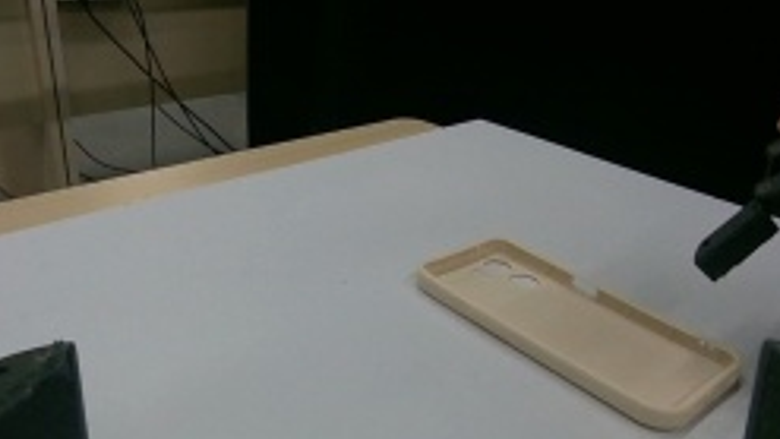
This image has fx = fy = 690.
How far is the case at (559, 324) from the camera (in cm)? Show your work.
Physical size ≈ 17.4 cm
Edge pixels: (432, 262), (718, 403)
Apparent size = √((718 − 432)² + (403 − 262)²) = 319 px
Distance = focal length × physical size ÷ apparent size = 690 × 17.4 ÷ 319 = 37.6 cm
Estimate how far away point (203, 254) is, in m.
0.417
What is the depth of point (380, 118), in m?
1.493
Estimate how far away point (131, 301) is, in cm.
36.5
